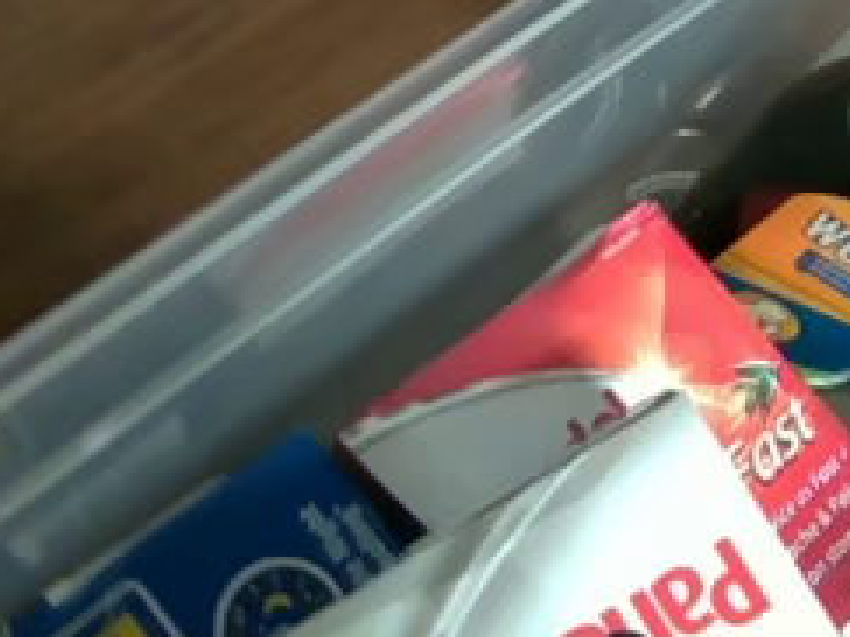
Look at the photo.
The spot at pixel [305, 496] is 3.5 centimetres above the table.
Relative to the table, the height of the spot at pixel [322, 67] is 0.0 centimetres.
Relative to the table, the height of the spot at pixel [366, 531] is 3.5 centimetres.
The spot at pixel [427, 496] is 3.9 centimetres above the table.
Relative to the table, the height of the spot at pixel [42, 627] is 3.0 centimetres.
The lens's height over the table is 21.4 centimetres.
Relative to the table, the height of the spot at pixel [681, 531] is 7.0 centimetres.
